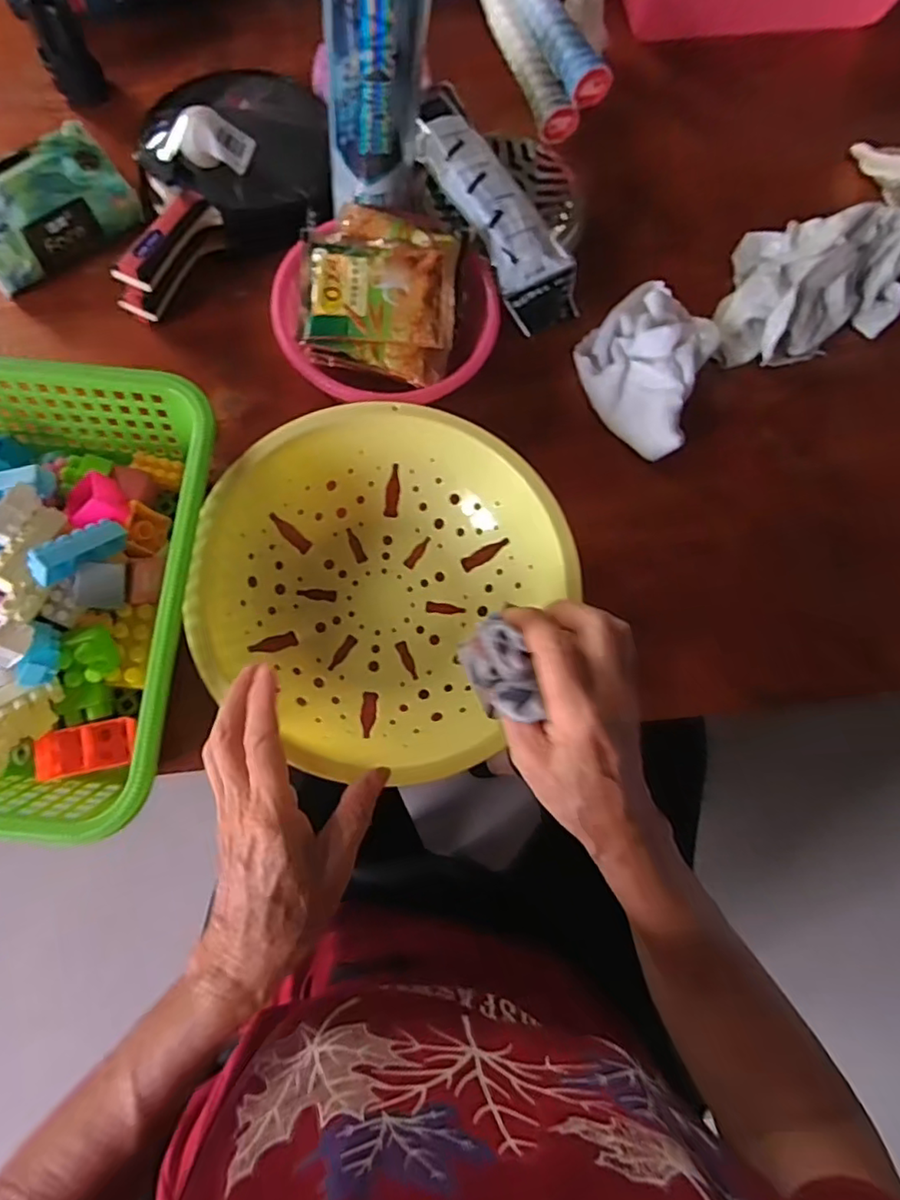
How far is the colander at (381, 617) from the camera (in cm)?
43.1
